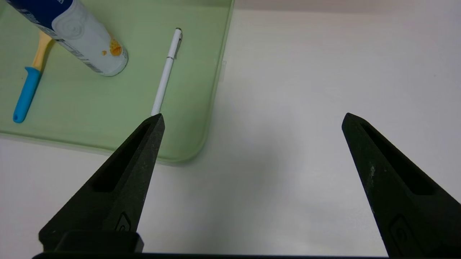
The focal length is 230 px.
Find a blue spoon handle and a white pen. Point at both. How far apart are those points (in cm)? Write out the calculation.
Blue spoon handle: at (31, 83), depth ≈ 31.9 cm
White pen: at (178, 33), depth ≈ 31.4 cm
Offset across the image ≈ 21.5 cm
Depth offset = 31.9 − 31.4 = 0.5 cm
Total distance = √(offset across the image² + depth offset²) = √(21.5² + 0.5²) = 21.5 cm
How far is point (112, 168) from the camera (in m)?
0.084
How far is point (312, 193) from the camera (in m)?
0.245
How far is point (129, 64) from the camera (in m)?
0.319
